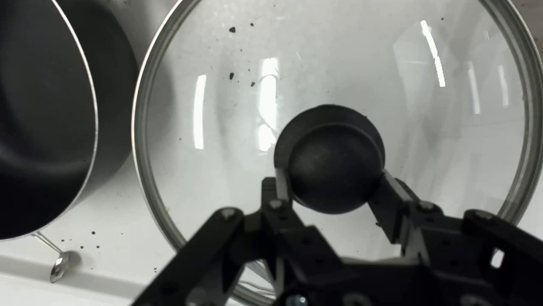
From this vantage point, how far off is the lid located at (x=238, y=127)?
Options: 32.9 centimetres | 54.3 centimetres | 12.1 centimetres | 19.9 centimetres
32.9 centimetres
Which of these two is further from the camera: pixel (x=432, y=262), pixel (x=122, y=172)?
Options: pixel (x=122, y=172) | pixel (x=432, y=262)
pixel (x=122, y=172)
farther from camera: pixel (x=143, y=227) or pixel (x=462, y=253)?
Options: pixel (x=462, y=253) | pixel (x=143, y=227)
pixel (x=143, y=227)
Determine whether pixel (x=57, y=26) is positioned farther from the camera than pixel (x=25, y=239).
Options: No | Yes
No
Give the depth of pixel (x=52, y=39) relative to the camera.
Options: 31.6 centimetres | 16.7 centimetres | 8.8 centimetres
31.6 centimetres
